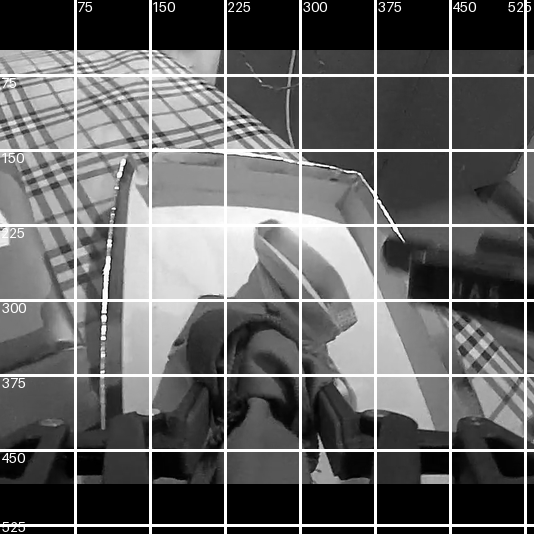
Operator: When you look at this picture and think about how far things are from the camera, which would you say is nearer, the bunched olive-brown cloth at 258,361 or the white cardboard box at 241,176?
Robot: The bunched olive-brown cloth
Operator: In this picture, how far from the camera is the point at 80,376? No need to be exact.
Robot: 158 mm
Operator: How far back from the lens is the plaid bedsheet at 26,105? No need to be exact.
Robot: 385 mm
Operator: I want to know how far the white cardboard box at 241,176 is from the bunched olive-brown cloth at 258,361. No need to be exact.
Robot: 236 mm
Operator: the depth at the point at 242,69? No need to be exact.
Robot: 1077 mm
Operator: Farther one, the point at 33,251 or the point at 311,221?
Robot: The point at 311,221
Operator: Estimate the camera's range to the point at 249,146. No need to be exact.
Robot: 408 mm
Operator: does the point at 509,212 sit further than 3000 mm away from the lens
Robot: No
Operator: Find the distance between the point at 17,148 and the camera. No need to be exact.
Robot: 338 mm
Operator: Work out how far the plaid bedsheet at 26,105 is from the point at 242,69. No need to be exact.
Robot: 795 mm
